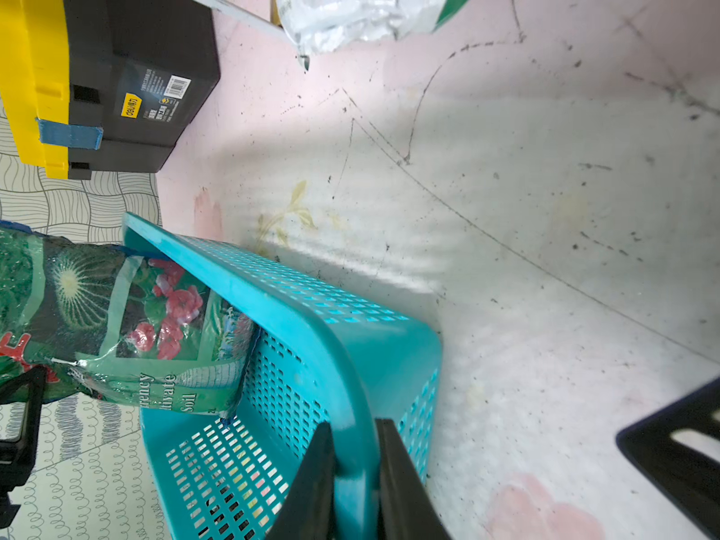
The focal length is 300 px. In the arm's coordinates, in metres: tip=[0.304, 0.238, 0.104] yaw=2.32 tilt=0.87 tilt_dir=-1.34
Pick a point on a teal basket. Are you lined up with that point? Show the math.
Teal basket: at (345, 361)
Going straight down, the gripper lands at: (405, 404)
Gap right in the image ≈ 0.008 m (as if seen from straight overhead; perspective puts the point's pixel left of the landing spot)
Gap up in the image ≈ 0.027 m
Image right, in the arm's axes = (cos(yaw), sin(yaw)) = (cos(2.32), sin(2.32)) = (-0.681, 0.732)
Image up, in the arm's axes = (-sin(yaw), cos(yaw)) = (-0.732, -0.681)
Move = gap right × image right + gap up × image up = 0.008 × (-0.681, 0.732) + 0.027 × (-0.732, -0.681) = (-0.025, -0.013) m
Goal = tip + move = (0.304, 0.238) + (-0.025, -0.013) = (0.279, 0.225) m
Length of the move = √((-0.025)² + (-0.013)²) = 0.028 m
Lined up (within 0.02 m)? 0.028 ≥ 0.02, so no
